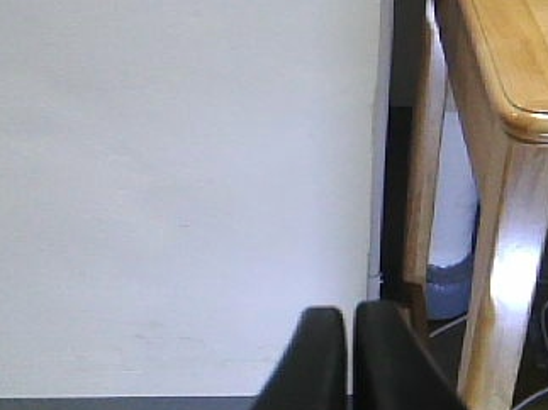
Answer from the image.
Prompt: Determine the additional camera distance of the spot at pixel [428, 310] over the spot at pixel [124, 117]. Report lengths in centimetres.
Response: Just about 49.8 cm.

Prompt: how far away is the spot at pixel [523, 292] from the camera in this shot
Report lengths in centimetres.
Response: I'd estimate 62.0 cm.

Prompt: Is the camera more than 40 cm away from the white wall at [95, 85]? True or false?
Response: True

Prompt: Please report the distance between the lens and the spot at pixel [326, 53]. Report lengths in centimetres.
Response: About 80.7 cm from the camera.

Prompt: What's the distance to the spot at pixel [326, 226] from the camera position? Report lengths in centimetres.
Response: Maybe 94.7 cm.

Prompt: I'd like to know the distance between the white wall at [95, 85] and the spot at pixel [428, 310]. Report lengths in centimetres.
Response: It's about 73.2 cm.

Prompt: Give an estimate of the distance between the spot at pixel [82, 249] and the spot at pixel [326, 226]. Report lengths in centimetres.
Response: I get 27.8 cm.

